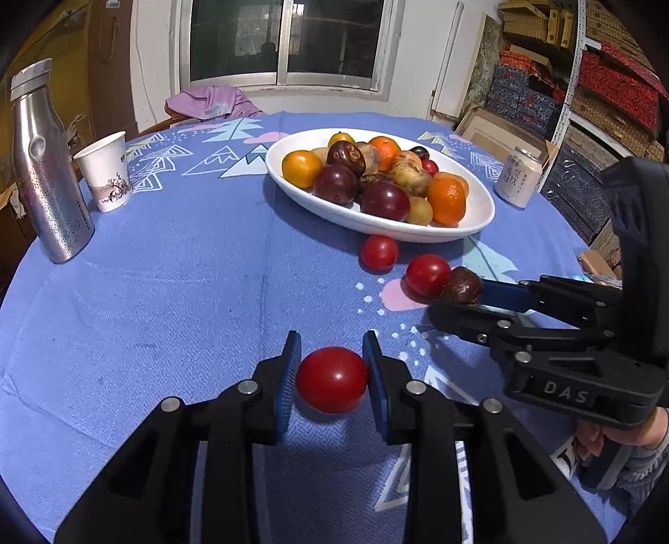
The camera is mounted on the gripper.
- camera depth of point (139, 404): 10.3 cm
- point (235, 388) to point (460, 408) straight line: 7.6 cm
- depth at point (493, 285): 15.3 cm
- point (235, 388) range from camera: 7.7 cm
- distance between point (147, 327) and point (139, 404): 5.4 cm
